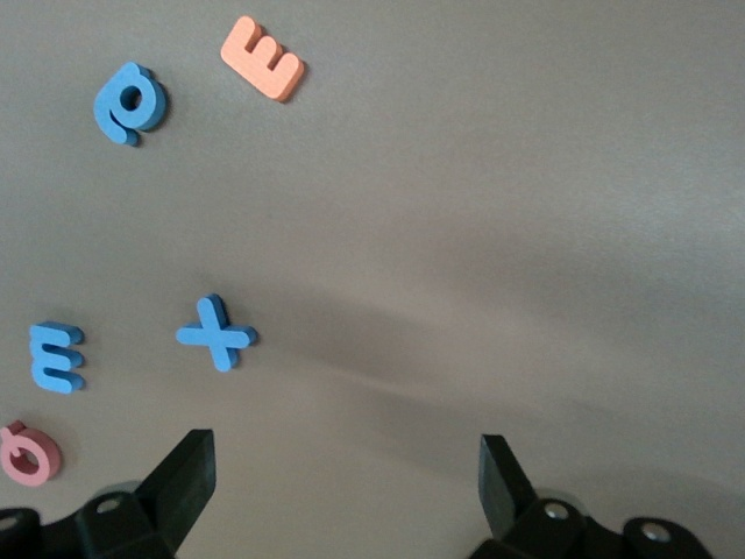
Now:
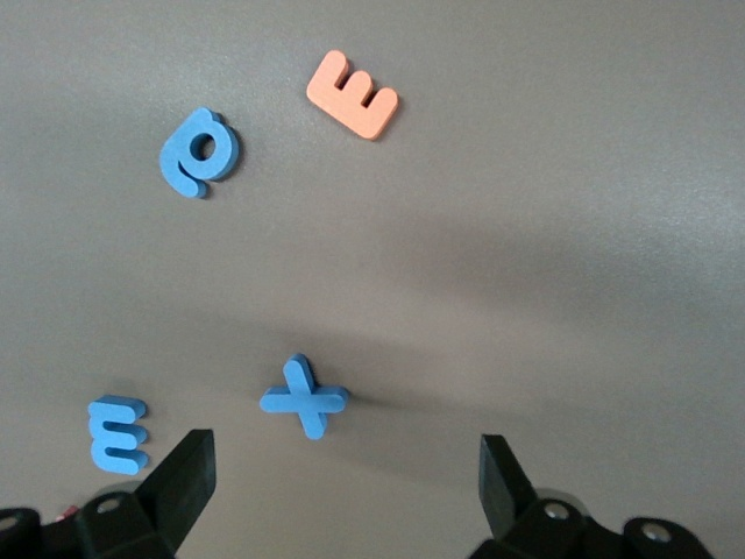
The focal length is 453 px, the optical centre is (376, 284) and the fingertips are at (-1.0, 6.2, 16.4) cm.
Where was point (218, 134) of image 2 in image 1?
[144, 87]
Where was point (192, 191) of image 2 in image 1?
[122, 138]
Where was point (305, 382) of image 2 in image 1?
[215, 318]
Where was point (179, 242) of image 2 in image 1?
[112, 185]
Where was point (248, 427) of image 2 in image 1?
[167, 358]
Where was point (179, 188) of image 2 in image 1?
[111, 135]
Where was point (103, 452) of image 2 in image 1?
[41, 371]
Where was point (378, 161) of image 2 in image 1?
[286, 121]
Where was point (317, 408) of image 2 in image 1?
[225, 343]
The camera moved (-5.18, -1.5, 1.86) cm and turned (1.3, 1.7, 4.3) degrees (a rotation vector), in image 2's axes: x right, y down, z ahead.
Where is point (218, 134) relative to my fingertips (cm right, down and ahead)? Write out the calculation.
Match in image 1: (144, 87)
Lens distortion: small
With the camera's turn undone = (144, 87) rotated by (-1.3, -1.7, -4.3) degrees = (115, 115)
Shift in x = 115 - 218 = -103 px
Pixels from centre = 115 - 376 = -261 px
Depth = (focal length * move right - pixels from centre * move ahead) / shift = (453 * (-5.18) - (-261) * 1.86) / (-103) = (-2346.54 - (-485.46)) / (-103) = -1861.08 / (-103) = 18.1 cm
Right of the camera = (x - centre x) * depth / focal length = (218 - 376) * 18.1 / 453 = -6.3 cm
Down from the camera = (y - centre y) * depth / focal length = (134 - 284) * 18.1 / 453 = -6.0 cm
From the fingertips = (right, down, depth) - fingertips = (-6.3, -6.0, 18.1) - (-1.0, 6.2, 16.4) = (-5.3, -12.2, 1.7) cm
Between the fingers? no
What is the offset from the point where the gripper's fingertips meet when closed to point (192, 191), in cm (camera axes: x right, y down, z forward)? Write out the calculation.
Match in image 1: (122, 138)
Lens distortion: small
With the camera's turn undone = (122, 138) rotated by (-1.3, -1.7, -4.3) degrees = (96, 167)
Shift in x = 96 - 192 = -96 px
Pixels from centre = 96 - 376 = -280 px
Depth = (focal length * move right - pixels from centre * move ahead) / shift = (453 * (-5.18) - (-280) * 1.86) / (-96) = (-2346.54 - (-520.8)) / (-96) = -1825.74 / (-96) = 19.0 cm
Right of the camera = (x - centre x) * depth / focal length = (192 - 376) * 19.0 / 453 = -7.7 cm
Down from the camera = (y - centre y) * depth / focal length = (191 - 284) * 19.0 / 453 = -3.9 cm
From the fingertips = (right, down, depth) - fingertips = (-7.7, -3.9, 19.0) - (-1.0, 6.2, 16.4) = (-6.7, -10.1, 2.6) cm
Between the fingers? no
